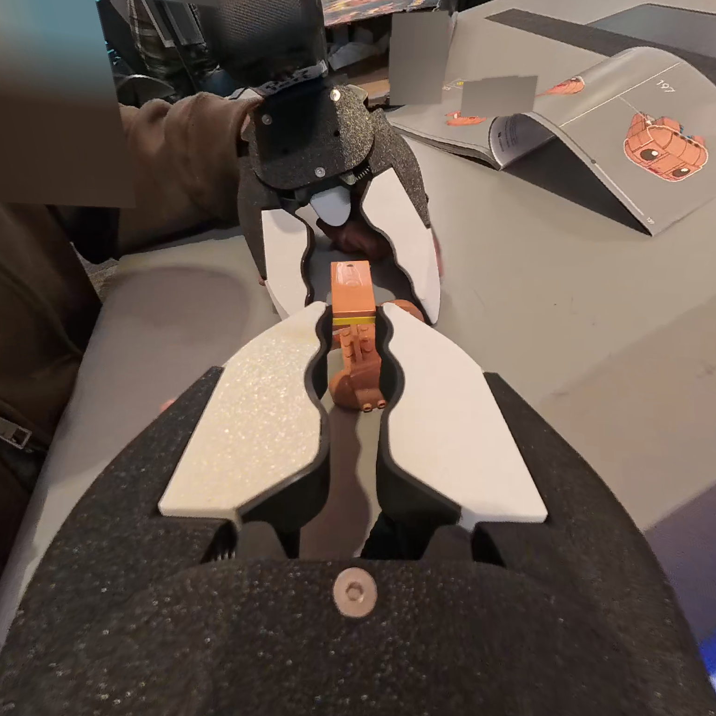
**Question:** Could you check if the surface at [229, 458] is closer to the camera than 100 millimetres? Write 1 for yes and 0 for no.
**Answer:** 1

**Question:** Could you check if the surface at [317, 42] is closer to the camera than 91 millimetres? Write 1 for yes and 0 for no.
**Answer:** 0

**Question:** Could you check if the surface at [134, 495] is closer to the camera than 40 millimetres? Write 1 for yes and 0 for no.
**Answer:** 0

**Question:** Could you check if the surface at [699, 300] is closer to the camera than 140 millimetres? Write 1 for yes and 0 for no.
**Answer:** 0

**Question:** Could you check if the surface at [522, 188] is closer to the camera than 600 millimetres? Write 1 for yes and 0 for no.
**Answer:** 1

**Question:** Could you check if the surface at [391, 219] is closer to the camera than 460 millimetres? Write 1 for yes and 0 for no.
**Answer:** 1

